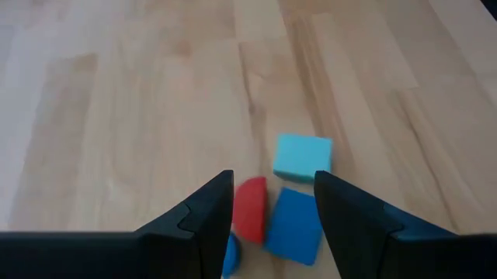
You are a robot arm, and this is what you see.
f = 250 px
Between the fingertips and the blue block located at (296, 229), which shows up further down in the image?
The blue block located at (296, 229) is further down in the image.

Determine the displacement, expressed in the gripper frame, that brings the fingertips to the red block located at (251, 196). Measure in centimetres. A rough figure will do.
Roughly 1 cm to the left, 2 cm down and 3 cm forward.

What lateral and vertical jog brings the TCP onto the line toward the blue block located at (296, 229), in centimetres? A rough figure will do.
You'd go 2 cm to the right and 4 cm down.

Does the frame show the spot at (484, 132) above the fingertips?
Yes.

